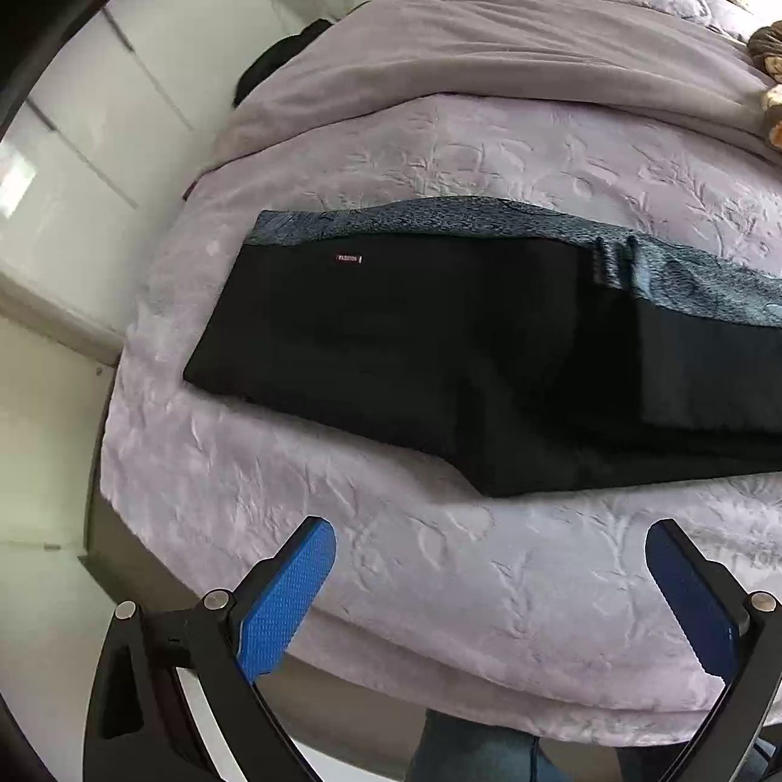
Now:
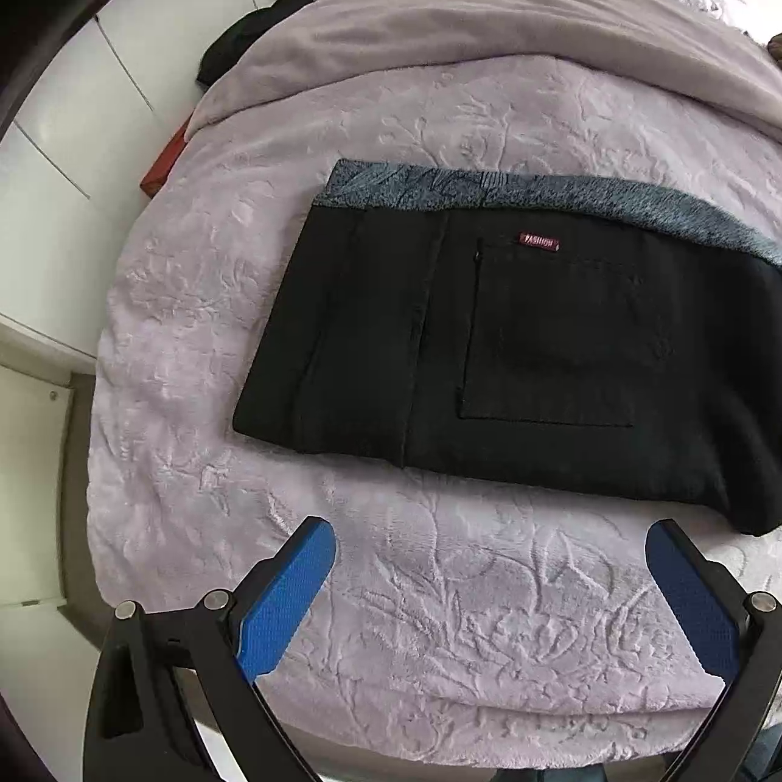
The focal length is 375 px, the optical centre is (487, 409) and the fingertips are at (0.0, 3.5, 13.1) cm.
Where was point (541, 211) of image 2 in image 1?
[356, 235]
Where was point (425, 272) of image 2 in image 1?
[284, 285]
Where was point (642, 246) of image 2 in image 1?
[425, 249]
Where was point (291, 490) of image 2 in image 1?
[203, 415]
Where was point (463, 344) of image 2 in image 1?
[292, 328]
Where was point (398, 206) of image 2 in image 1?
[282, 243]
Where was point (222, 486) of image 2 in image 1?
[173, 412]
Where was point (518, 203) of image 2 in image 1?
[340, 233]
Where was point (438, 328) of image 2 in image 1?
[285, 318]
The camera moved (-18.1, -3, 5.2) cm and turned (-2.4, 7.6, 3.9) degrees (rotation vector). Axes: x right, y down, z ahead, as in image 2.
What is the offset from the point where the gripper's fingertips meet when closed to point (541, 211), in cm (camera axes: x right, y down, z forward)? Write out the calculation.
Match in image 1: (356, 235)
Lens distortion: too large to triangulate
Estimated depth: about 19.4 cm
Right of the camera: about 3.1 cm
Down from the camera: about -11.5 cm
From the fingertips = (right, down, depth) - fingertips = (3.1, -11.5, 19.4) - (0.0, 3.5, 13.1) = (3.1, -15.0, 6.3) cm
Between the fingers? no
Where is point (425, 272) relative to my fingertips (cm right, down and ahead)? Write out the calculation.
Match in image 1: (284, 285)
Lens distortion: too large to triangulate
Estimated depth: about 18.8 cm
Right of the camera: about -3.3 cm
Down from the camera: about -7.3 cm
From the fingertips = (right, down, depth) - fingertips = (-3.3, -7.3, 18.8) - (0.0, 3.5, 13.1) = (-3.3, -10.8, 5.7) cm
Between the fingers? no
